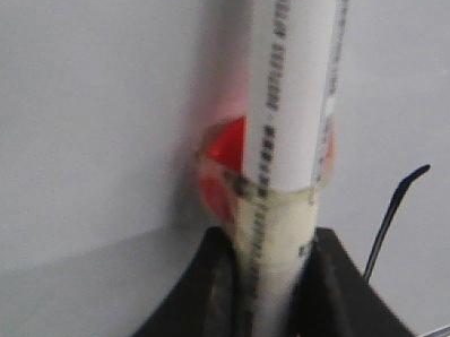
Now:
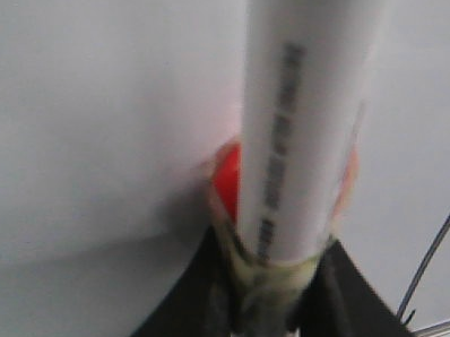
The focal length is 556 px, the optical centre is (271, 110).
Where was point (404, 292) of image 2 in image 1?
hidden
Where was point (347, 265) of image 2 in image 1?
on the gripper
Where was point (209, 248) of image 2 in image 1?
on the gripper
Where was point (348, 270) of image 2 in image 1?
on the gripper
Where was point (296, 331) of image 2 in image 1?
on the gripper
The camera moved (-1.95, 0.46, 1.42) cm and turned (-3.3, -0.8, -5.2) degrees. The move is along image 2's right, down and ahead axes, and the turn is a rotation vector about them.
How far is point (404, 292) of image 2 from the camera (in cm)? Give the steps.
Same point in image 1: hidden, so can't triangulate
Depth ≈ 18.8 cm
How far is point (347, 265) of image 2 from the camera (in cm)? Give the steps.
Same point in image 1: it moves with the camera, so can't triangulate
Depth ≈ 9.7 cm
